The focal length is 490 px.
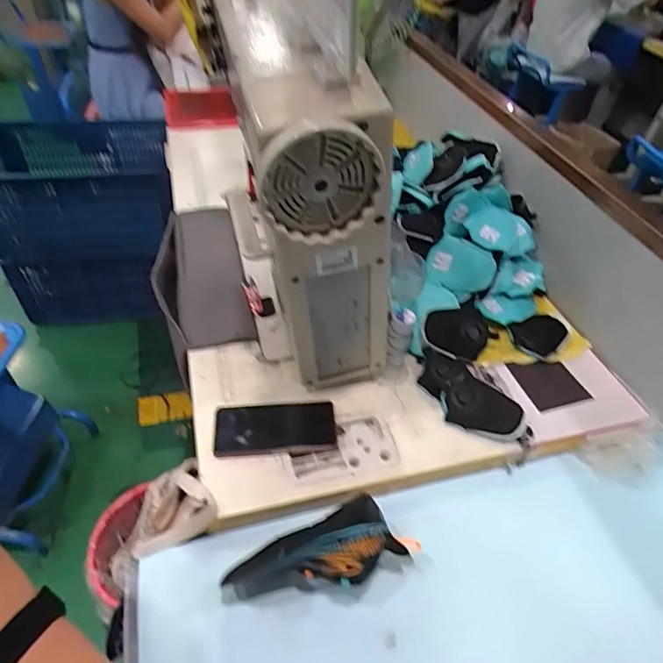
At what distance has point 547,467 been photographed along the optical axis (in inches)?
27.54

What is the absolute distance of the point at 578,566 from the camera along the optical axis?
62.8 cm

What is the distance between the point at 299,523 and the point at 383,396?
217mm

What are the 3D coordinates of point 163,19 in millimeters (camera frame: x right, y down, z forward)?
(-358, -664, 1038)

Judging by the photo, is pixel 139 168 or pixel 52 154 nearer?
pixel 139 168

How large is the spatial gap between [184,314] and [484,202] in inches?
24.07

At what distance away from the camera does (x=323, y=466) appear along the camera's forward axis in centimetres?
64.0

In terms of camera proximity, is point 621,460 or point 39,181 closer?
point 621,460

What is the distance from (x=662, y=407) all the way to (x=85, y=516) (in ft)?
4.698

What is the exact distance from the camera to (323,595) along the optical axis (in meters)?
0.560

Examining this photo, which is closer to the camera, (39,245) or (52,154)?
(39,245)

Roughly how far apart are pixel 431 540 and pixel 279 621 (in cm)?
20.8

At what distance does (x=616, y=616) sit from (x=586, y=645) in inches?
2.26

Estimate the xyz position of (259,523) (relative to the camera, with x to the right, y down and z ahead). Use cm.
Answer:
(-9.1, 24.3, 61.6)

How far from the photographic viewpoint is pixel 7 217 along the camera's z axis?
4.236ft

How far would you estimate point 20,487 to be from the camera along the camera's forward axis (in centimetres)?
124.2

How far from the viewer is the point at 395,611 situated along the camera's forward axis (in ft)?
1.846

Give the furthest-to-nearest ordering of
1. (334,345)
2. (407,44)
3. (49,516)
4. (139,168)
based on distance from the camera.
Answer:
(407,44)
(49,516)
(139,168)
(334,345)

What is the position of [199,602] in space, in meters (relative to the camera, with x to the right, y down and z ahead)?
(-0.147, 0.302, 0.543)

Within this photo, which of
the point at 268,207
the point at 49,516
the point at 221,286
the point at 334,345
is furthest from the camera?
the point at 49,516

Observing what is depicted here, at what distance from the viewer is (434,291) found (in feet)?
2.670

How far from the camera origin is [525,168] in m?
1.063

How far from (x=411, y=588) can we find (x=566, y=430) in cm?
32.7
